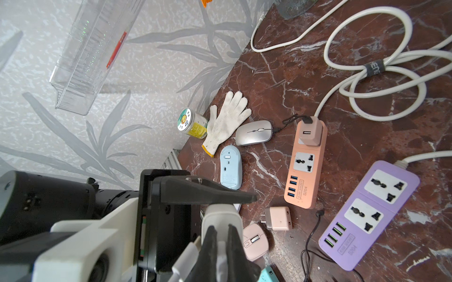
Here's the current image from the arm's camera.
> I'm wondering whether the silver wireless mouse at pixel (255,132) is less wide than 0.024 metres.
nope
